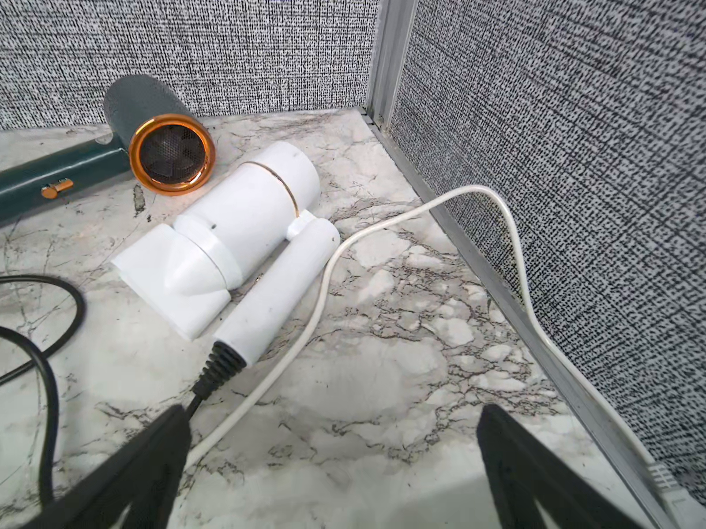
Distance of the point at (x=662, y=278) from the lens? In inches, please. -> 8.6 inches.
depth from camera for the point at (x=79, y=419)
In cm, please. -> 16.9 centimetres.
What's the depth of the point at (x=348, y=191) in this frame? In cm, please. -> 33.1 centimetres.
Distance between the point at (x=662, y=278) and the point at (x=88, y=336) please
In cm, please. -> 40.1 centimetres.
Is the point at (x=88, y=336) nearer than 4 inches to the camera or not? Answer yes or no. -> No.
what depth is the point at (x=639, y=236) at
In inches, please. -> 8.9 inches.
